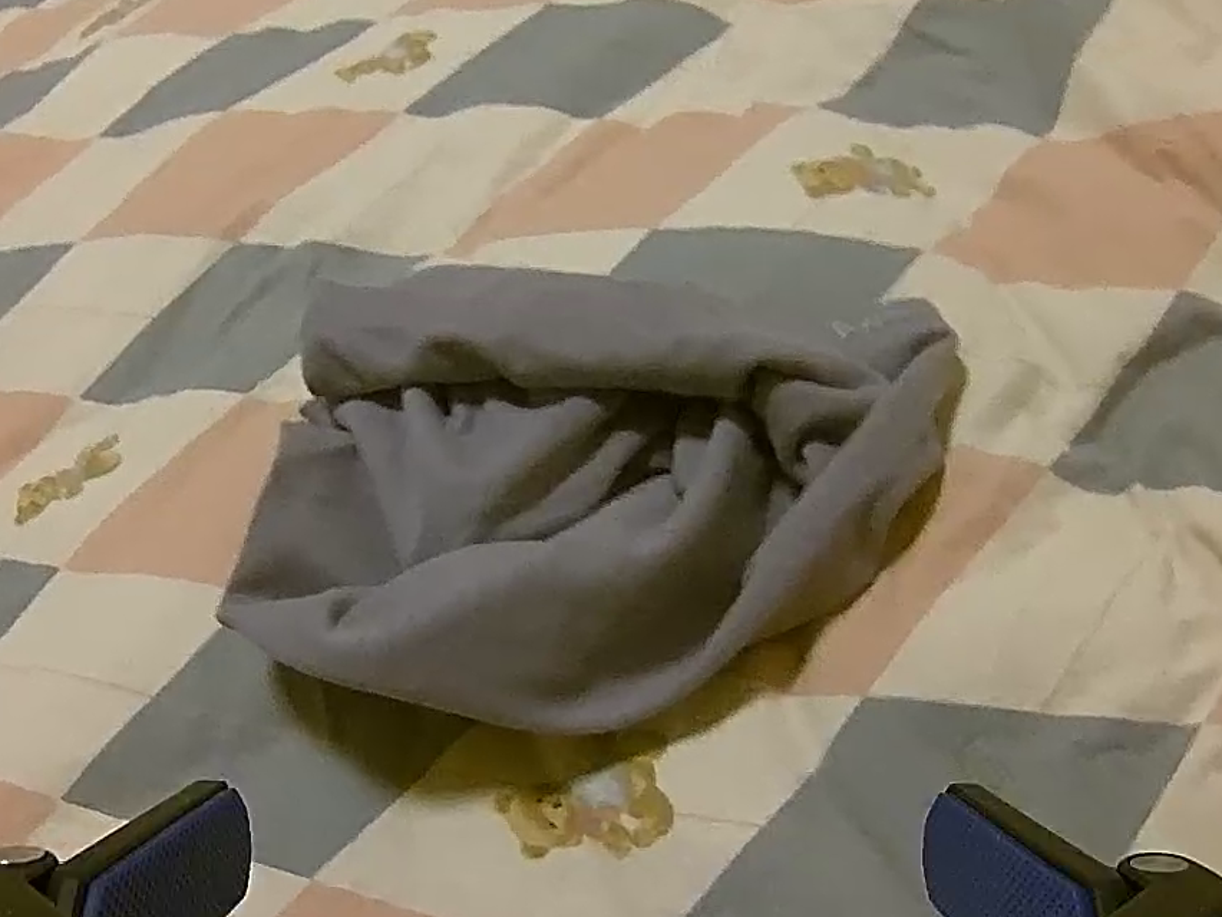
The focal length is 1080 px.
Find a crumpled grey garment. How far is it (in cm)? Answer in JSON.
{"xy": [588, 514], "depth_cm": 43.9}
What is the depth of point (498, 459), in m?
0.437
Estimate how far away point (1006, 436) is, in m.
0.454
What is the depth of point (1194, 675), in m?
0.382
